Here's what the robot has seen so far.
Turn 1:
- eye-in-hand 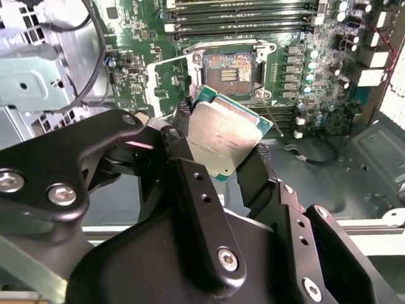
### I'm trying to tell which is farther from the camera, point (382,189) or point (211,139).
point (382,189)

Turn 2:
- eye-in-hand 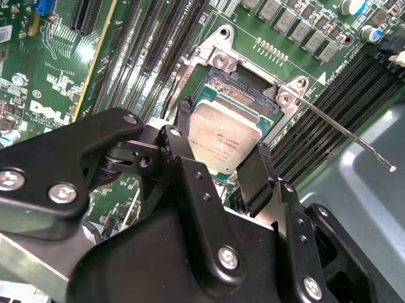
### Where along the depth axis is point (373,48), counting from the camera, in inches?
5.3

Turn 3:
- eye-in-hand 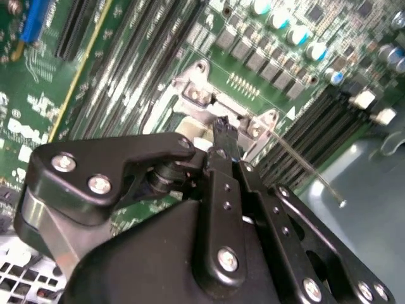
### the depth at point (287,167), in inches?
7.2

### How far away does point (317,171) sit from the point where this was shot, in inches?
7.3

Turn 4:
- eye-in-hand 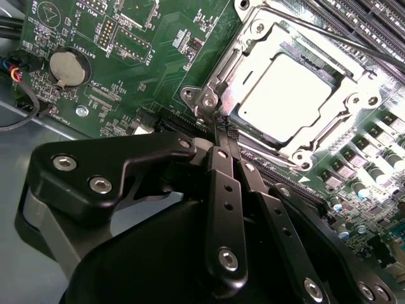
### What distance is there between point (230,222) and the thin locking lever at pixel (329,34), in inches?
4.4

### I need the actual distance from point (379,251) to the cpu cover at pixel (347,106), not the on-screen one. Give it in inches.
5.3

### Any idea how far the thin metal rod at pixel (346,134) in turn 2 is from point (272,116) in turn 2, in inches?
2.1

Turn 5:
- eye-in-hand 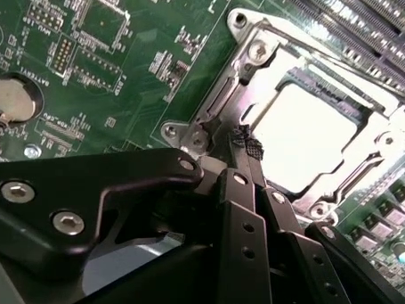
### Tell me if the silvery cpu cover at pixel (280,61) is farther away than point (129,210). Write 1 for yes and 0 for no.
1

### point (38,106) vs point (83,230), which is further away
point (38,106)

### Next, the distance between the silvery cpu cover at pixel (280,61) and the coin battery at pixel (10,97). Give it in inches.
4.5

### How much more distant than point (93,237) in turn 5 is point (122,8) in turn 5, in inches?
2.8

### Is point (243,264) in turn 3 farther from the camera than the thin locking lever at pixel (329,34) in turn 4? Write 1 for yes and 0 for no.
0

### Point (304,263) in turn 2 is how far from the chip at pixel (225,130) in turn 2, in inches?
3.3

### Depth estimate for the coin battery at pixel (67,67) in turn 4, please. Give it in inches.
5.5

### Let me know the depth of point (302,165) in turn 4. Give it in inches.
6.8

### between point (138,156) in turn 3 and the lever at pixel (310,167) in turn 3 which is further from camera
lever at pixel (310,167) in turn 3

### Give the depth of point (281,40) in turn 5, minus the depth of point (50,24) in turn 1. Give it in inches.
-5.5

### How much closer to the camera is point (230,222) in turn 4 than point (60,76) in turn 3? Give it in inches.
2.8

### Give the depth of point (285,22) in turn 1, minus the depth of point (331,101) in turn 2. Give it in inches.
4.0

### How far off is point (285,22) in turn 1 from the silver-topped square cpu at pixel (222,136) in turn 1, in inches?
7.3

